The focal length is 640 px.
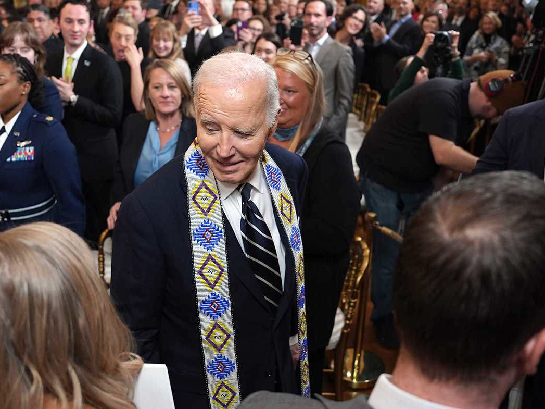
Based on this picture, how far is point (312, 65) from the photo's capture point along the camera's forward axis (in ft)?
7.36

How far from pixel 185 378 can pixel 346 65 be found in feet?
11.1

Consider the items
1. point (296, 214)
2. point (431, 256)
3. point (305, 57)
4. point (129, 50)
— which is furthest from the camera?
point (129, 50)

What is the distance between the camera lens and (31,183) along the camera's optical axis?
280 cm

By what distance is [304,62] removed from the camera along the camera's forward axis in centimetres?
222

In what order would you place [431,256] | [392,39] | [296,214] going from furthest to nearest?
[392,39] → [296,214] → [431,256]

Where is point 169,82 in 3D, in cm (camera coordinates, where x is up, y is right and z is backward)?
(57, -48, -296)

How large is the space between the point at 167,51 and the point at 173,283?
330 centimetres

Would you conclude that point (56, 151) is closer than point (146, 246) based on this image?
No

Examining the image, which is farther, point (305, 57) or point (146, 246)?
point (305, 57)

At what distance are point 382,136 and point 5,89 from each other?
1.82m

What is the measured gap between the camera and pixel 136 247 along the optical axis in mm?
1483

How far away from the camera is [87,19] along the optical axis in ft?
13.7

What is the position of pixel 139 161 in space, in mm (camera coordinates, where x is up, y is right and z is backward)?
(194, -596, -2875)

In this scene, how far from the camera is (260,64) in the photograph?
152 centimetres

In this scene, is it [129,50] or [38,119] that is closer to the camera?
[38,119]

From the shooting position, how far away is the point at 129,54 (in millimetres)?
4383

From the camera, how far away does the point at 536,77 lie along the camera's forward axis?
321 cm

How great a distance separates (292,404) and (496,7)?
6527 mm

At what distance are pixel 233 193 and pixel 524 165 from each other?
116cm

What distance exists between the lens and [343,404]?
822mm

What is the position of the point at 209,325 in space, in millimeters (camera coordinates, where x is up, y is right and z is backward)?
(-295, -153, -1554)

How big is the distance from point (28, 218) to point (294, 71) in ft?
4.67
